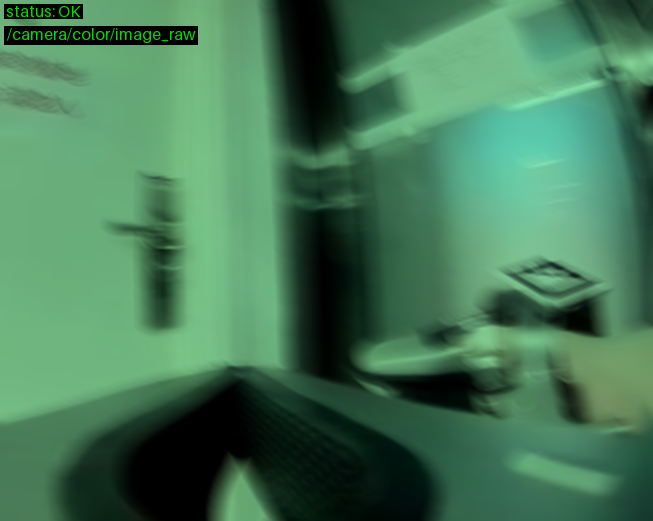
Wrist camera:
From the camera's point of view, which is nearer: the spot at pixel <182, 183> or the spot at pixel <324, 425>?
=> the spot at pixel <324, 425>
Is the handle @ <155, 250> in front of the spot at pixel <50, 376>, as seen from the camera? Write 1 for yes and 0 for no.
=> 0
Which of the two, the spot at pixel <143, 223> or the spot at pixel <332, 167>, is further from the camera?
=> the spot at pixel <332, 167>
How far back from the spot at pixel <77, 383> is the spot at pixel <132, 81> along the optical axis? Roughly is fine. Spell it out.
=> eleven centimetres
